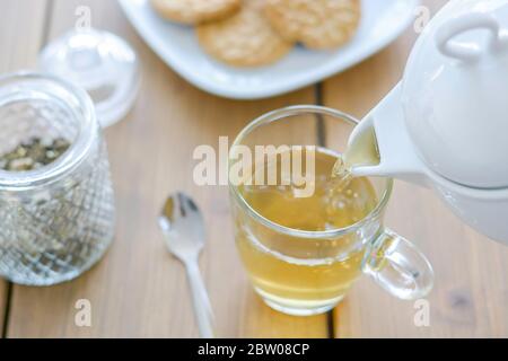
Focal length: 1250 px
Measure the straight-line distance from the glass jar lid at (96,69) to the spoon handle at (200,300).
173 millimetres
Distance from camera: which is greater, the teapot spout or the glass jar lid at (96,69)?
The glass jar lid
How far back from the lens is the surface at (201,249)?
718 millimetres
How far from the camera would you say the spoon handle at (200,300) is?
700 millimetres
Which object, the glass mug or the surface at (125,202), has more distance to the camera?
The surface at (125,202)
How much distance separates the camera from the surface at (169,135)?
758 millimetres
